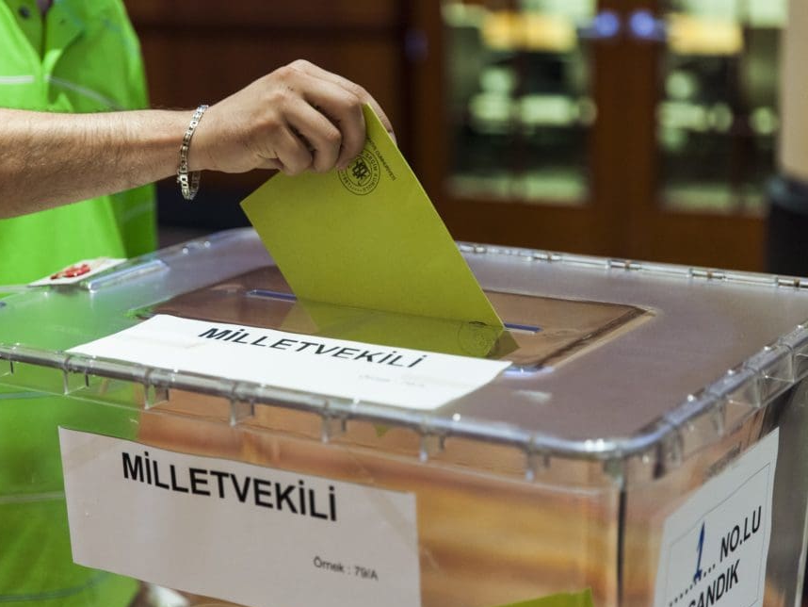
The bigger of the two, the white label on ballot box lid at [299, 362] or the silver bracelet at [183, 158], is the white label on ballot box lid.
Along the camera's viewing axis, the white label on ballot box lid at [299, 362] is one hundred fourteen centimetres out.
